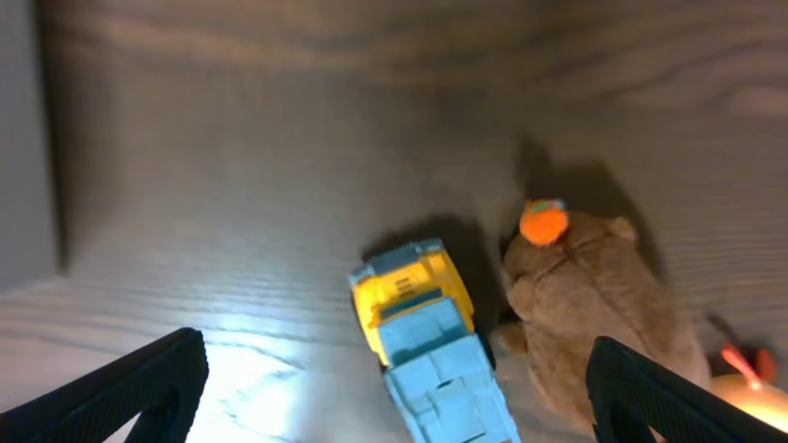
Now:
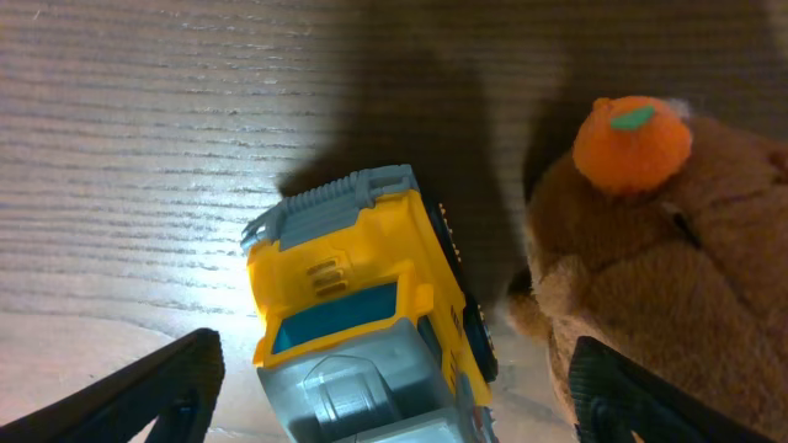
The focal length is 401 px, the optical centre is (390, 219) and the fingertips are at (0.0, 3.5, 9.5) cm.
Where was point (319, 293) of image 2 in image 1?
[401, 295]
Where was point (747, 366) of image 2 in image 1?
[598, 308]
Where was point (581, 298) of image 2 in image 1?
[532, 297]
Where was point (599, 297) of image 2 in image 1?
[539, 293]
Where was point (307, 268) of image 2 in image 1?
[394, 282]
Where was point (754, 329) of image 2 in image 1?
[599, 292]
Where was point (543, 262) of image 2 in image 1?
[512, 283]
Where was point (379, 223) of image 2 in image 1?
[429, 262]
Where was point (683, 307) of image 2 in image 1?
[573, 289]
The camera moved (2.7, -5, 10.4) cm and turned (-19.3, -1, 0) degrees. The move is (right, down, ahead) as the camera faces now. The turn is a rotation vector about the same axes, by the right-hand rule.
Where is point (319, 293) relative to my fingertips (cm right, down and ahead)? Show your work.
Same point in image 1: (401, 295)
Lens distortion: small
Corrected for the turn = (401, 295) rotated by (19.3, 1, 0) degrees = (408, 159)
Disparity in y = 159 − 293 = -134 px
Pixels from centre = 159 − 219 = -60 px
Depth = (focal length × move down − pixels from centre × move ahead) ÷ disparity = (401 × (-5) − (-60) × 10.4) ÷ (-134) = (-2005 − (-624)) ÷ (-134) = -1381 ÷ (-134) = 10.3 cm
Right of the camera = (x − centre x) × depth ÷ focal length = (319 − 390) × 10.3 ÷ 401 = -1.8 cm
Down from the camera = (y − centre y) × depth ÷ focal length = (293 − 219) × 10.3 ÷ 401 = 1.9 cm
Offset = (right, down, depth) − fingertips = (-1.8, 1.9, 10.3) − (0.0, 3.5, 9.5) = (-1.8, -1.6, 0.8) cm
Would the fingertips close on that exact spot? maybe
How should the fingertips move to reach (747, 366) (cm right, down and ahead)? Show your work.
Same point in image 1: (598, 308)
Lens distortion: small
Corrected for the turn = (598, 308) rotated by (19.3, 1, 0) degrees = (603, 171)
Disparity in y = 171 − 366 = -195 px
Pixels from centre = 171 − 219 = -48 px
Depth = (focal length × move down − pixels from centre × move ahead) ÷ disparity = (401 × (-5) − (-48) × 10.4) ÷ (-195) = (-2005 − (-499.2)) ÷ (-195) = -1505.8 ÷ (-195) = 7.7 cm
Right of the camera = (x − centre x) × depth ÷ focal length = (747 − 390) × 7.7 ÷ 401 = 6.9 cm
Down from the camera = (y − centre y) × depth ÷ focal length = (366 − 219) × 7.7 ÷ 401 = 2.8 cm
Offset = (right, down, depth) − fingertips = (6.9, 2.8, 7.7) − (0.0, 3.5, 9.5) = (6.9, -0.7, -1.8) cm
Would the fingertips close on that exact spot? no
